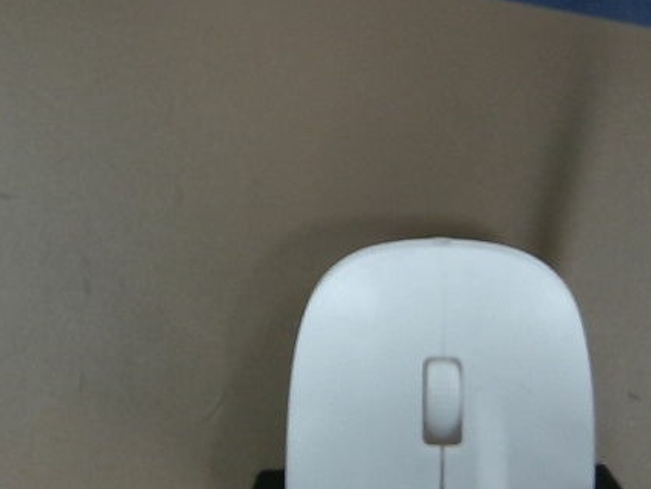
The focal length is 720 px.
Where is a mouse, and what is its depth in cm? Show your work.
Pixel: (441, 449)
Edge pixels: (288, 427), (593, 427)
Apparent size = 593 - 288 = 305 px
True size: about 5.7 cm
Distance from the camera = focal length * true size / apparent size = 720 * 5.7 / 305 = 13.5 cm
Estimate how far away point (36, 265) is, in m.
0.152
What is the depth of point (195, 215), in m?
0.149
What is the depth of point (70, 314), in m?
0.154
